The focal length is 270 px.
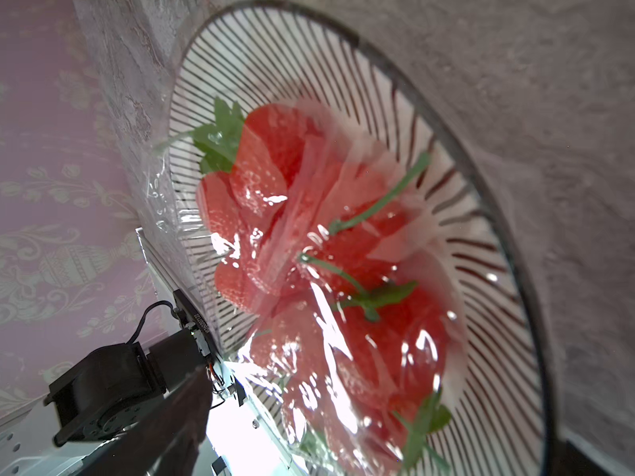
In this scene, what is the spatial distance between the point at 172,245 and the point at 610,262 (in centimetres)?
43.9

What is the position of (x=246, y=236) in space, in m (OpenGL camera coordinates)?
(-0.028, 0.001, -0.111)

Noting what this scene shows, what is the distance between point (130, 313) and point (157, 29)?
624 mm

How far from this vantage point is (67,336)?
59.1 centimetres

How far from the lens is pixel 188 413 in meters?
0.087

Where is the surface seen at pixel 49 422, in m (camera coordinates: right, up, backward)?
(-0.277, -0.178, -0.303)

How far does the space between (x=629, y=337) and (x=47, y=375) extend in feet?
2.822

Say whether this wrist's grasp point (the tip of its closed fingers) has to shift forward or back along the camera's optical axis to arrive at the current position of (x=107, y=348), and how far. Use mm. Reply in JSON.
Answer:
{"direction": "forward", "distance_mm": 257}

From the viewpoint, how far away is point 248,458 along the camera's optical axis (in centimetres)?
47.7

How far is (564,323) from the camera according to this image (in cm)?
7.4

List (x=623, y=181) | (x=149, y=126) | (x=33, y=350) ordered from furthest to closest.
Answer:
1. (x=33, y=350)
2. (x=149, y=126)
3. (x=623, y=181)

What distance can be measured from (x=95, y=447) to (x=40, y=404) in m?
0.075

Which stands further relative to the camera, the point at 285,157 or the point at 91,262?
the point at 91,262

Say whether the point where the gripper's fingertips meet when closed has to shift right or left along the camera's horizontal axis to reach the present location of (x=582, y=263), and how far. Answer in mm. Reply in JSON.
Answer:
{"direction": "right", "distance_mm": 63}

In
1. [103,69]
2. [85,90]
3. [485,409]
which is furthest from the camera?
[85,90]

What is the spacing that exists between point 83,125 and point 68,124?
0.061 feet

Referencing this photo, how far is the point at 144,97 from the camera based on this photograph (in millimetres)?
290

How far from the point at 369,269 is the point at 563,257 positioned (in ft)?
0.178

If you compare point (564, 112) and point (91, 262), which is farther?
point (91, 262)

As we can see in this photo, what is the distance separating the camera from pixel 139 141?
356 mm

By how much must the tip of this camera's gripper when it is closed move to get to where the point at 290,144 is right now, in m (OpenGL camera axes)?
(-0.017, 0.081, -0.001)

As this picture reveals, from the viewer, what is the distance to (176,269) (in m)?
0.434

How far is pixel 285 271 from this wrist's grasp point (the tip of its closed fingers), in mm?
43

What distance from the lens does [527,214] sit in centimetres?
7.2

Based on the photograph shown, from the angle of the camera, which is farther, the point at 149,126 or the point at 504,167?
the point at 149,126

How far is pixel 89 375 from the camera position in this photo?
323 mm

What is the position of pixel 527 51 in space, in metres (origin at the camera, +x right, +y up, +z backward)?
(0.052, 0.043, -0.062)
